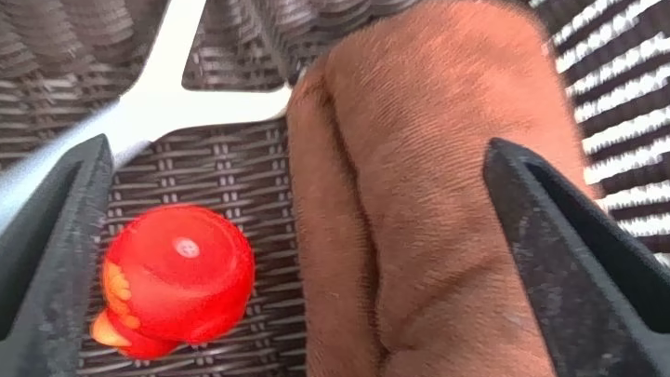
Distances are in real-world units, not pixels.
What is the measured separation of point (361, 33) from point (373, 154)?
0.135ft

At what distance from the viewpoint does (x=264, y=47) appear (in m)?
0.217

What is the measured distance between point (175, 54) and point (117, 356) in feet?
0.349

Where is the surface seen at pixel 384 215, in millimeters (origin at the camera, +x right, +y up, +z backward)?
(13, -7, -168)

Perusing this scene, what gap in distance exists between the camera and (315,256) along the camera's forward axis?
18.9 cm

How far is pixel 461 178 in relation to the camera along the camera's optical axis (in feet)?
0.523

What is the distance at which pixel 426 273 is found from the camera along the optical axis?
157mm

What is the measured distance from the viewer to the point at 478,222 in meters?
0.155

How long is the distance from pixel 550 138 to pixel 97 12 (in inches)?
5.80

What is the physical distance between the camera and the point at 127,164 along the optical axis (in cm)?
21.3

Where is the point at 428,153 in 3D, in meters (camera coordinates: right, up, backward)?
(0.024, 0.009, -0.163)

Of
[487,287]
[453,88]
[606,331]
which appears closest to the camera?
[606,331]

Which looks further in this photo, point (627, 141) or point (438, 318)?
point (627, 141)

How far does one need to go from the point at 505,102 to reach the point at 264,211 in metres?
0.095

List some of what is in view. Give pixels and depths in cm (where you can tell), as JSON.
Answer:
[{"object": "brown cloth", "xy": [437, 238], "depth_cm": 15.7}, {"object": "red toy", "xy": [176, 278]}]

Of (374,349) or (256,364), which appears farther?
(256,364)

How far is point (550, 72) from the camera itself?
194 millimetres

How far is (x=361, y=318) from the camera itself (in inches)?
6.89
